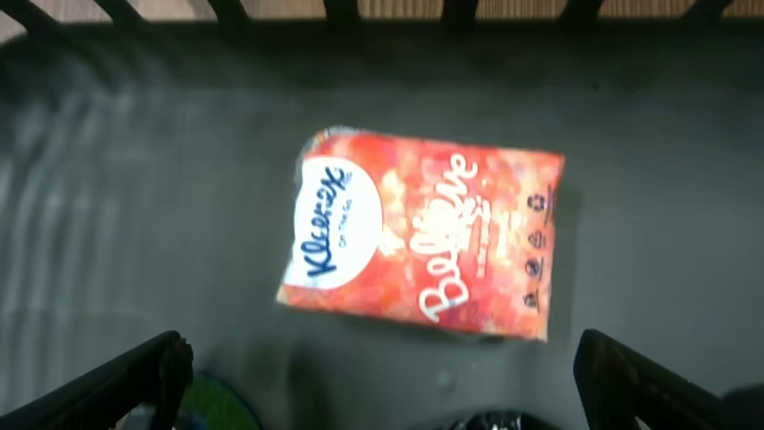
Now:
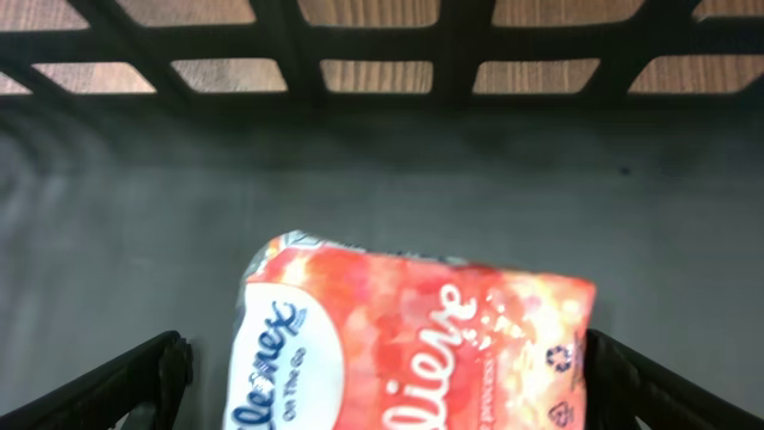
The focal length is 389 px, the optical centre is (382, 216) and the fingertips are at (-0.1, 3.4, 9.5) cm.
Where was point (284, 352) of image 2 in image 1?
[336, 202]
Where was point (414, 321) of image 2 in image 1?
[432, 179]
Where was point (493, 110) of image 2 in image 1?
[492, 35]
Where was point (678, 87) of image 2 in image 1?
[638, 10]
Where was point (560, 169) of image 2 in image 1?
[544, 84]
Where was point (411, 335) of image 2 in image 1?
[429, 188]
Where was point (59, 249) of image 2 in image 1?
[133, 156]
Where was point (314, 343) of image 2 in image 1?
[358, 195]
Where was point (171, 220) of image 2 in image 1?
[226, 131]
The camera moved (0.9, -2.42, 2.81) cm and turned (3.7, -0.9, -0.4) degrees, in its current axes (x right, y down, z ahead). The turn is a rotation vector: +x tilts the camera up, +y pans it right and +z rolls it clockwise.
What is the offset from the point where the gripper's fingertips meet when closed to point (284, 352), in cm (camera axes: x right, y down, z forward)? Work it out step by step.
Match in image 1: (336, 202)
Lens distortion: small
Corrected for the turn = (336, 202) rotated by (-3.7, 0.9, 0.4) degrees = (342, 227)
Parallax in y = 227 - 352 = -125 px
Pixels from centre = 227 - 216 = 11 px
Depth = (focal length * move down - pixels from centre * move ahead) / parallax = (389 * (-2.42) - 11 * 2.81) / (-125) = (-941.38 - 30.91) / (-125) = -972.29 / (-125) = 7.8 cm
Right of the camera = (x - centre x) * depth / focal length = (284 - 382) * 7.8 / 389 = -2.0 cm
Down from the camera = (y - centre y) * depth / focal length = (352 - 216) * 7.8 / 389 = 2.7 cm
From the fingertips = (right, down, depth) - fingertips = (-2.0, 2.7, 7.8) - (-0.1, 3.4, 9.5) = (-1.9, -0.7, -1.7) cm
Would closing now pinch that exact spot? maybe
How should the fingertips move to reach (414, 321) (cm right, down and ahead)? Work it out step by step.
Match in image 1: (432, 179)
Lens distortion: small
Corrected for the turn = (432, 179) rotated by (-3.7, 0.9, 0.4) degrees = (438, 205)
Parallax in y = 205 - 321 = -116 px
Pixels from centre = 205 - 216 = -11 px
Depth = (focal length * move down - pixels from centre * move ahead) / parallax = (389 * (-2.42) - (-11) * 2.81) / (-116) = (-941.38 - (-30.91)) / (-116) = -910.47 / (-116) = 7.8 cm
Right of the camera = (x - centre x) * depth / focal length = (414 - 382) * 7.8 / 389 = 0.6 cm
Down from the camera = (y - centre y) * depth / focal length = (321 - 216) * 7.8 / 389 = 2.1 cm
From the fingertips = (right, down, depth) - fingertips = (0.6, 2.1, 7.8) - (-0.1, 3.4, 9.5) = (0.7, -1.3, -1.7) cm
Would closing now pinch that exact spot? no
